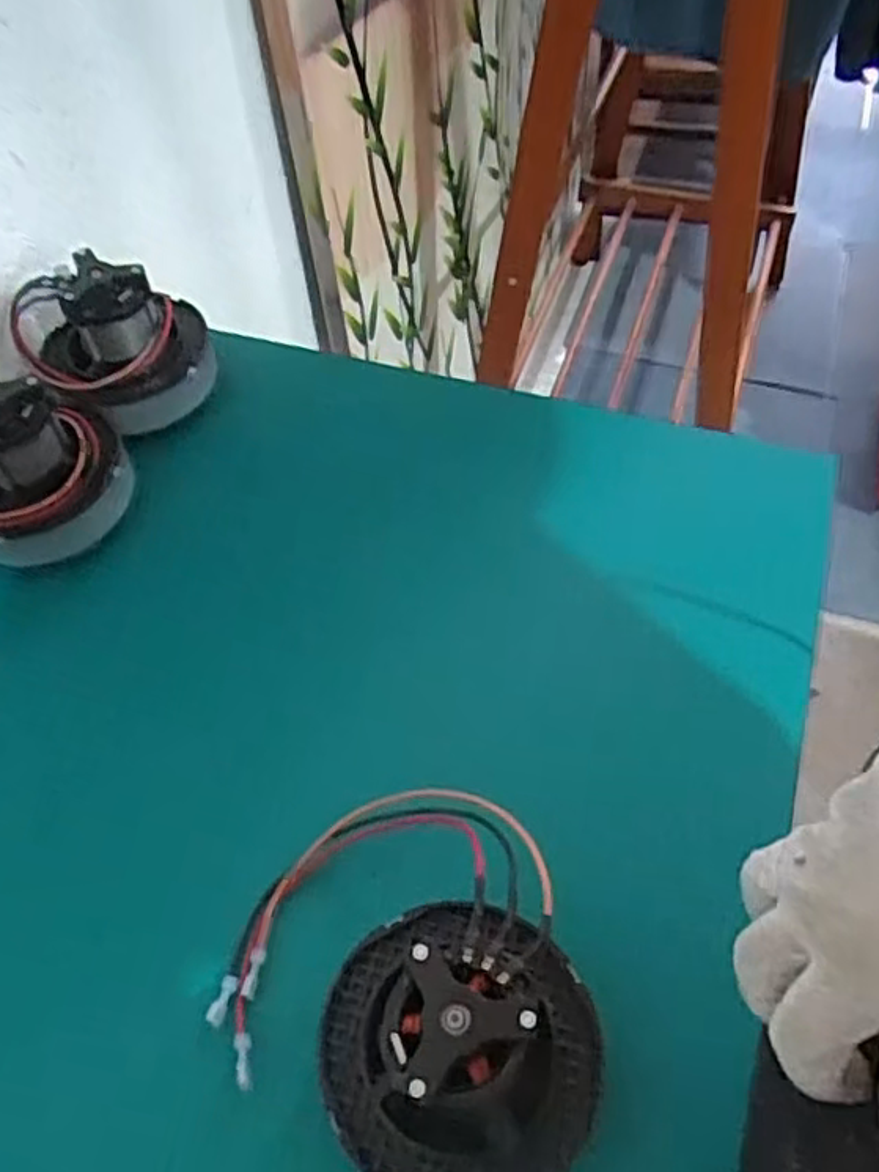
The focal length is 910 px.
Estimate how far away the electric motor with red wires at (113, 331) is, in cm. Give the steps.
Edges: (28, 281), (206, 402)
Actual size ≈ 16.2 cm
Size in pixels = √((206 − 28)² + (402 − 281)²) = 215 px
Depth = focal length × actual size ÷ size in pixels = 910 × 16.2 ÷ 215 = 68.6 cm
